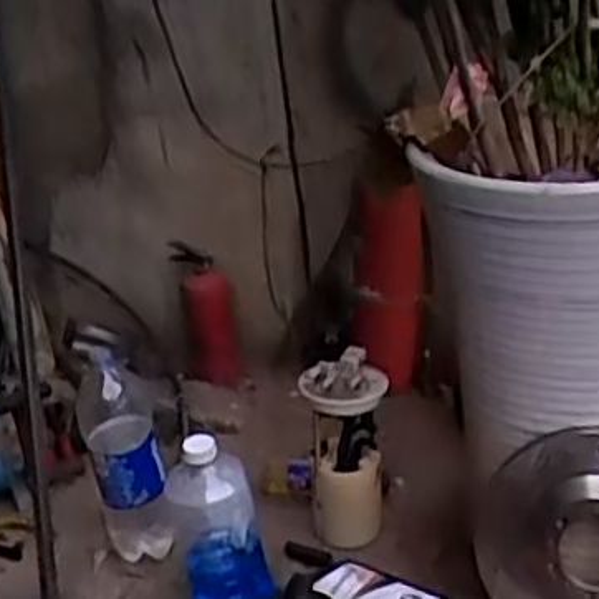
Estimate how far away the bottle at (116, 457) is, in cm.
142.5
